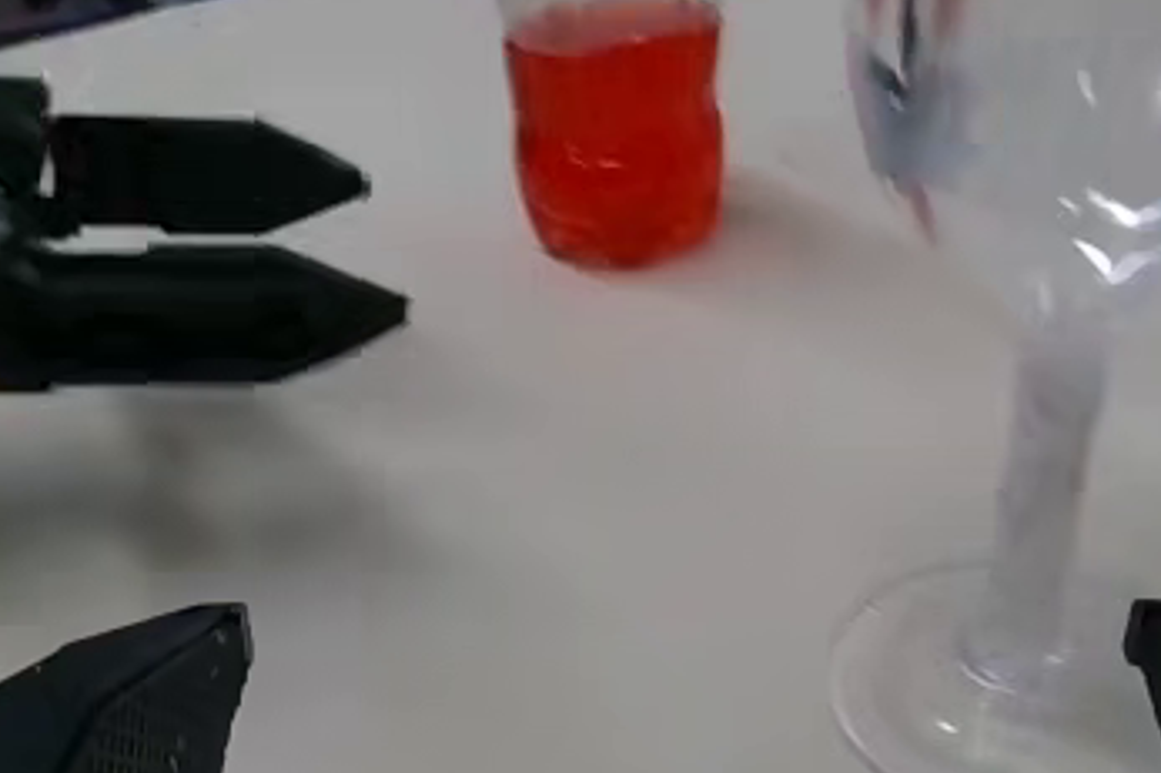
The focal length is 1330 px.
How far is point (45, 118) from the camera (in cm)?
29.1
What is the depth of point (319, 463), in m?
0.341
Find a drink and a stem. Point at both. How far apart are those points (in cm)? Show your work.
Drink: at (617, 68), depth ≈ 36.7 cm
Stem: at (1018, 627), depth ≈ 23.9 cm
Gap across the image ≈ 16.0 cm
Depth gap = 36.7 − 23.9 = 12.8 cm
Distance = √(gap across the image² + depth gap²) = √(16.0² + 12.8²) = 20.5 cm
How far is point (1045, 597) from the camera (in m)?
0.230
